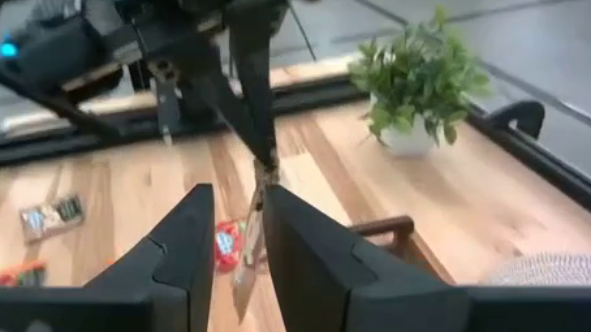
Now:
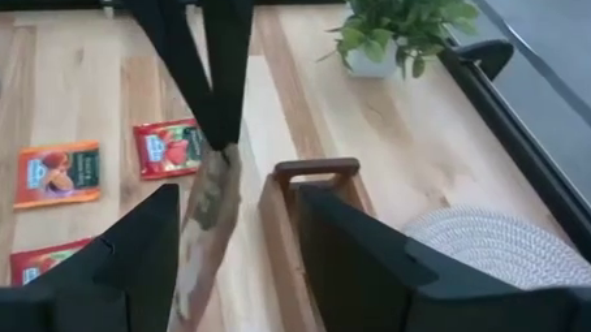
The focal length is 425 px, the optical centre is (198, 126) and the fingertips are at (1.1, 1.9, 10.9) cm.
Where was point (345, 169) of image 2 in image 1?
[400, 227]
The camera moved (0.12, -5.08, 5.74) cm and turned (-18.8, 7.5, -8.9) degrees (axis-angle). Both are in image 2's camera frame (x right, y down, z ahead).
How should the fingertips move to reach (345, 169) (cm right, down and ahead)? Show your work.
Match in image 1: (400, 227)
Lens distortion: small
Without the rotation = (400, 227) rotated by (18.8, -7.5, 8.9) degrees = (324, 108)
Shift in y = 108 - 169 = -61 px
Pixels from centre = 108 - 126 = -18 px
Depth = (focal length * move down - pixels from centre * move ahead) / shift = (425 * (-5.08) - (-18) * 5.74) / (-61) = (-2159 - (-103.32)) / (-61) = -2055.68 / (-61) = 33.7 cm
Right of the camera = (x - centre x) * depth / focal length = (345 - 198) * 33.7 / 425 = 11.7 cm
Down from the camera = (y - centre y) * depth / focal length = (169 - 126) * 33.7 / 425 = 3.4 cm
Offset = (right, down, depth) - fingertips = (11.7, 3.4, 33.7) - (1.1, 1.9, 10.9) = (10.6, 1.5, 22.8) cm
Between the fingers? no
